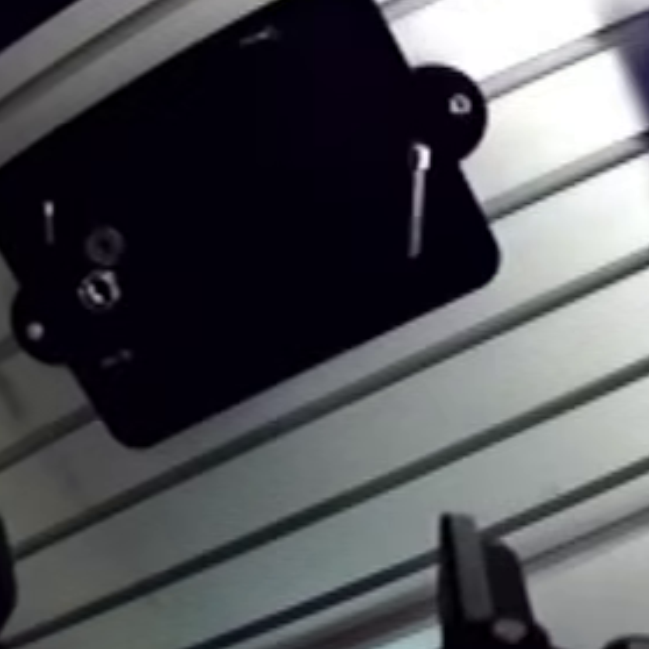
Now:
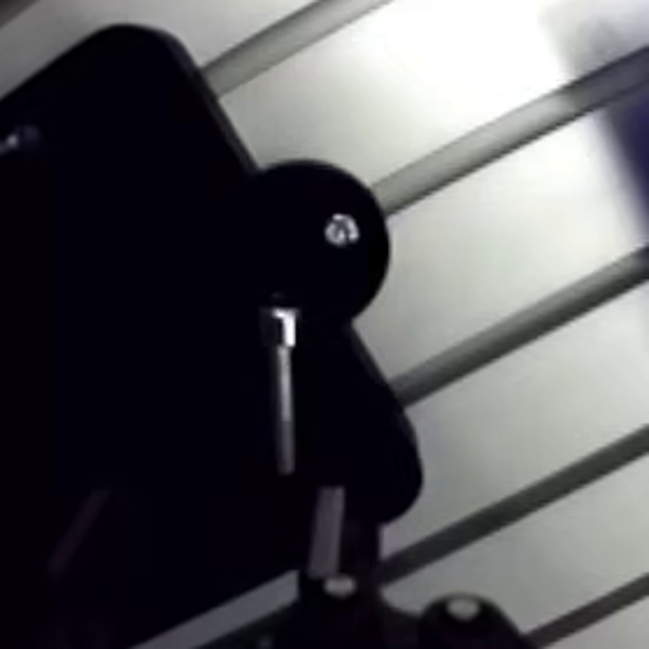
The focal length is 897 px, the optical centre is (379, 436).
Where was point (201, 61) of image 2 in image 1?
[378, 1]
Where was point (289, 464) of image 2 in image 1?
[416, 247]
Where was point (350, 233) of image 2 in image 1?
[464, 107]
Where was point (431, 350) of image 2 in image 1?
[505, 186]
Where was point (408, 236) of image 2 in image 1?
[497, 115]
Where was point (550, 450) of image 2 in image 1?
[579, 259]
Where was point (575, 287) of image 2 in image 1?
[598, 156]
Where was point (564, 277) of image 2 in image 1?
[591, 147]
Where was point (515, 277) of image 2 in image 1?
[560, 145]
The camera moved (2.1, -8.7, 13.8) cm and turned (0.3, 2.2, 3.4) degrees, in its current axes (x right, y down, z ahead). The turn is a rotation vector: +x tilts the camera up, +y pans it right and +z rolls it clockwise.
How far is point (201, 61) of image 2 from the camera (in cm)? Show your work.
Match in image 1: (378, 1)
Lens distortion: too large to triangulate
Estimated depth ≈ 21.0 cm
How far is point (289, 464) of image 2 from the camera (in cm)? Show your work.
Match in image 1: (416, 247)
Lens distortion: small
With the camera's turn undone = (416, 247) rotated by (-0.3, -2.2, -3.4) degrees = (370, 251)
Parallax in y = 251 - 464 = -213 px
Pixels from centre = 251 - 436 = -185 px
Depth = (focal length × move down - pixels from centre × move ahead) / parallax = (897 × (-8.7) - (-185) × 13.8) / (-213) = (-7803.9 - (-2553)) / (-213) = -5250.9 / (-213) = 24.7 cm
